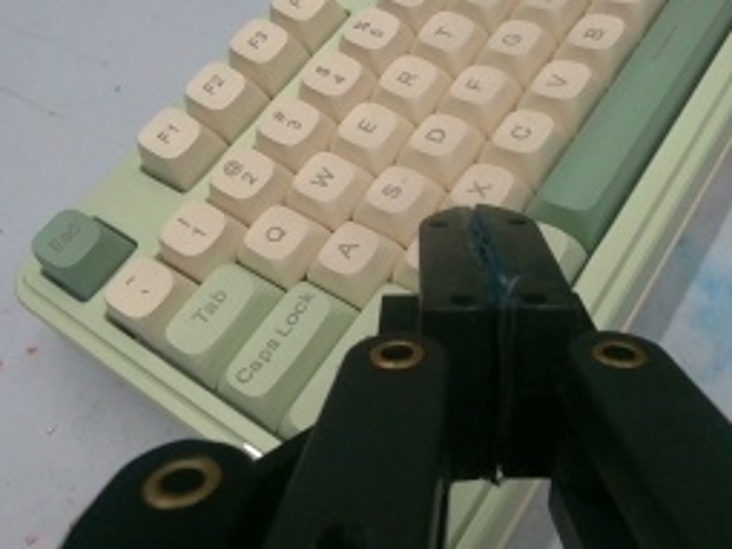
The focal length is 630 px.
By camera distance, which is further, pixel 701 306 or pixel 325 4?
pixel 325 4

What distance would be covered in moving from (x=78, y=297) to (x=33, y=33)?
7.86 inches

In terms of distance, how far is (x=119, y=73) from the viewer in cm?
27.0

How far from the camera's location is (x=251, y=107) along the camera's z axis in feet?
0.595

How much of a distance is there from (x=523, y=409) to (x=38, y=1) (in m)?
0.332

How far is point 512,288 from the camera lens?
0.281 ft

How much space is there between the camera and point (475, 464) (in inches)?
3.44

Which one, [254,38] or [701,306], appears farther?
[254,38]

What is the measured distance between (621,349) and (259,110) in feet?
0.444

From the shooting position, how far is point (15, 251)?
0.230 m

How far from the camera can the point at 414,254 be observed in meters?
0.142

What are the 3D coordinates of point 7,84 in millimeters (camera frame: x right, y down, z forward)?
(-153, -81, 290)

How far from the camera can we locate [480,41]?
0.572ft

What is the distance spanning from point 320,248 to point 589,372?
92 mm

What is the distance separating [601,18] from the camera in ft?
0.531

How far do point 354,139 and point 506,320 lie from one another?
0.303 feet

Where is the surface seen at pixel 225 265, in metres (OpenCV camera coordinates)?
(-0.033, -0.002, 0.152)

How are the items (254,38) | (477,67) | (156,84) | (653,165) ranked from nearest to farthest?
(653,165), (477,67), (254,38), (156,84)

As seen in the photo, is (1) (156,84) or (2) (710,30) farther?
(1) (156,84)

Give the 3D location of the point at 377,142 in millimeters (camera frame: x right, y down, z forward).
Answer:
(3, -33, 161)

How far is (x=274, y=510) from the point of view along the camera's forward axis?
0.221ft

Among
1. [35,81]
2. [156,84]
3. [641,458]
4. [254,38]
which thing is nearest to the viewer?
[641,458]
